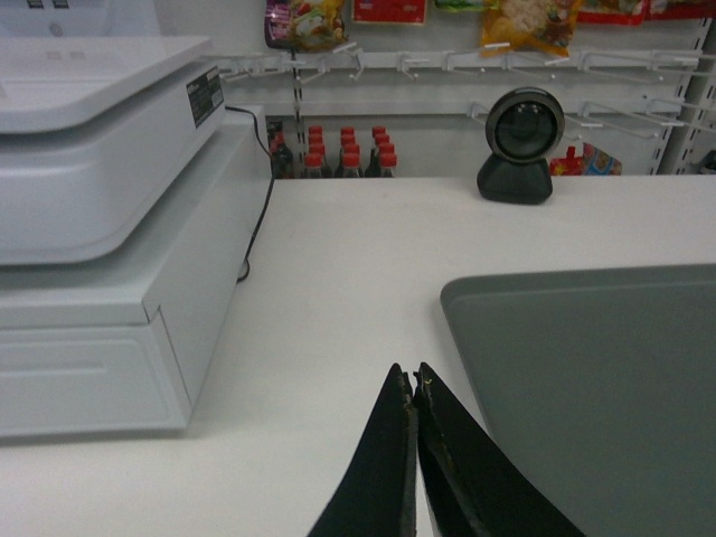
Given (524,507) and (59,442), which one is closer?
(524,507)

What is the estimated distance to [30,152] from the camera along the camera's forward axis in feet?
0.628

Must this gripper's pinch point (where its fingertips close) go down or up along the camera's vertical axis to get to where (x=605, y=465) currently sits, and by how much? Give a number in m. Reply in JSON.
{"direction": "down", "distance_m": 0.088}

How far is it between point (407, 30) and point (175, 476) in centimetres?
96.3

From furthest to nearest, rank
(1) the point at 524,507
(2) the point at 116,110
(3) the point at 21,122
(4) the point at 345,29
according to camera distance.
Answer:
(4) the point at 345,29 → (2) the point at 116,110 → (3) the point at 21,122 → (1) the point at 524,507

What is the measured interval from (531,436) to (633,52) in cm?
105.2

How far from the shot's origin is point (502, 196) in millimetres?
585

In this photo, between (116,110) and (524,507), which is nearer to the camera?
(524,507)

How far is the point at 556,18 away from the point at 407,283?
0.791 metres

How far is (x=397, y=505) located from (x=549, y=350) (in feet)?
1.023

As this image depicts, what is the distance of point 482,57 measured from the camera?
38.46 inches

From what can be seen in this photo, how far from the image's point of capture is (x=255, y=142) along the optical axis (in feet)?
1.657

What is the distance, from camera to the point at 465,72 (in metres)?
1.009

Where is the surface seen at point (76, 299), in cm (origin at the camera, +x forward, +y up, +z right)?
(21.6, -1.1, -14.0)

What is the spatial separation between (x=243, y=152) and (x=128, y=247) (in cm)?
21.8

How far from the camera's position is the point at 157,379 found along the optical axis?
0.247m

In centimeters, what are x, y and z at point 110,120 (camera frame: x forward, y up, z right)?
(22.7, 7.9, -13.0)

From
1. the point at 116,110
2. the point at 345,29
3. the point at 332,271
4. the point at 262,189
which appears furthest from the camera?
the point at 345,29

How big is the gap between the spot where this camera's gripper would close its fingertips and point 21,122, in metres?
0.189

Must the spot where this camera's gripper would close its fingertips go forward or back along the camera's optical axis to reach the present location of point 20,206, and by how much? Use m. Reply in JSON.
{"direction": "forward", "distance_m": 0.096}

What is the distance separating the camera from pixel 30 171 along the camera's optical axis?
0.192 m

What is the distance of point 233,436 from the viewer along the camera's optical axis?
28.2 cm

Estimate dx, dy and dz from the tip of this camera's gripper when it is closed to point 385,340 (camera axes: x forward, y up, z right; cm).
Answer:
(26.0, -2.8, 0.6)

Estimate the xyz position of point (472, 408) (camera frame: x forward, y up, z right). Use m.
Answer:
(0.298, -0.088, 0.070)

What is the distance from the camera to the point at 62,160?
19.6 cm

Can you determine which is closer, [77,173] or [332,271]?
[77,173]
